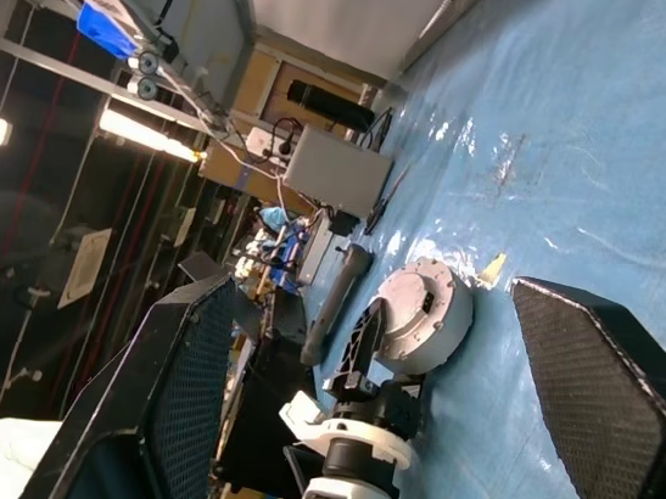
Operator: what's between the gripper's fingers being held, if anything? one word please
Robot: nothing
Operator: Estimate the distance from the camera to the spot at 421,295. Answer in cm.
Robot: 33.6 centimeters.
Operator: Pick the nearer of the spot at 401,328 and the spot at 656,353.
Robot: The spot at 656,353.
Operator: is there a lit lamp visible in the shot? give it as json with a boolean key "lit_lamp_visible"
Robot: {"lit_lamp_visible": true}
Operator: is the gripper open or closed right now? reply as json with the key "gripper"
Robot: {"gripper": "open"}
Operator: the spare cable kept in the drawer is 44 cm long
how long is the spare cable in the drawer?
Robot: 44 cm long
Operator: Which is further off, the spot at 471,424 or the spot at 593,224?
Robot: The spot at 471,424.
